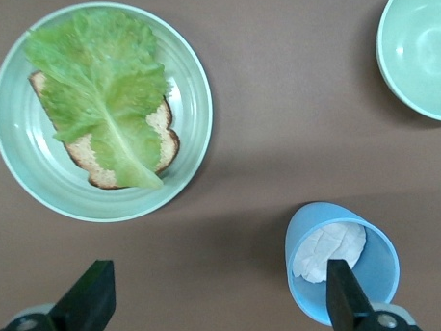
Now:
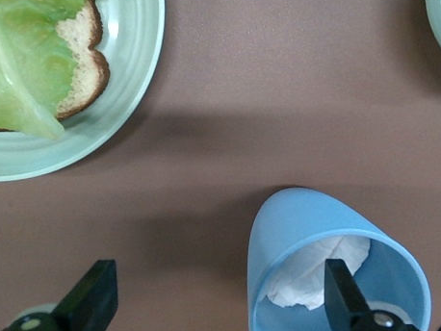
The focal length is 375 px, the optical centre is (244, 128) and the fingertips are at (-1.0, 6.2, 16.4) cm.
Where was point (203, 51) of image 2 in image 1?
[238, 118]
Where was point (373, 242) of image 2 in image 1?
[366, 231]
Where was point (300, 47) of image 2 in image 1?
[302, 106]
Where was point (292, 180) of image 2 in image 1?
[310, 197]
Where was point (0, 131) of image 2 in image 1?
[119, 188]
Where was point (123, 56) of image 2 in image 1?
[187, 130]
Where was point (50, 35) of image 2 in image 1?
[143, 125]
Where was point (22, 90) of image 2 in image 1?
[137, 162]
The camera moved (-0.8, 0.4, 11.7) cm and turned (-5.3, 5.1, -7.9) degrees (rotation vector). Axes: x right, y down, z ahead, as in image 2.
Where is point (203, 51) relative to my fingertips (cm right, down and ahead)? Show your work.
In image 1: (238, 118)
Lens distortion: small
With the camera's turn undone = (238, 118) rotated by (5.3, -5.1, 7.9) degrees = (208, 80)
Parallax in y = 80 - 51 = 29 px
Pixels from centre = 80 - 128 = -48 px
Depth = (focal length * move down - pixels from centre * move ahead) / parallax = (375 * 0.4 - (-48) * 11.7) / 29 = (150 - (-561.6)) / 29 = 711.6 / 29 = 24.5 cm
Right of the camera = (x - centre x) * depth / focal length = (203 - 244) * 24.5 / 375 = -2.7 cm
Down from the camera = (y - centre y) * depth / focal length = (51 - 128) * 24.5 / 375 = -5.0 cm
From the fingertips = (right, down, depth) - fingertips = (-2.7, -5.0, 24.5) - (-1.0, 6.2, 16.4) = (-1.7, -11.2, 8.1) cm
Between the fingers? no
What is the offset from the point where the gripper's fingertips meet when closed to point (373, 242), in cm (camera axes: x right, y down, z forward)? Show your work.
In image 1: (366, 231)
Lens distortion: small
With the camera's turn undone = (366, 231) rotated by (5.3, -5.1, 7.9) degrees = (316, 205)
Parallax in x = 316 - 373 = -57 px
Pixels from centre = 316 - 244 = 72 px
Depth = (focal length * move right - pixels from centre * move ahead) / parallax = (375 * (-0.8) - 72 * 11.7) / (-57) = (-300 - 842.4) / (-57) = -1142.4 / (-57) = 20.0 cm
Right of the camera = (x - centre x) * depth / focal length = (373 - 244) * 20.0 / 375 = 6.9 cm
Down from the camera = (y - centre y) * depth / focal length = (242 - 128) * 20.0 / 375 = 6.1 cm
From the fingertips = (right, down, depth) - fingertips = (6.9, 6.1, 20.0) - (-1.0, 6.2, 16.4) = (7.9, -0.1, 3.6) cm
Between the fingers? no
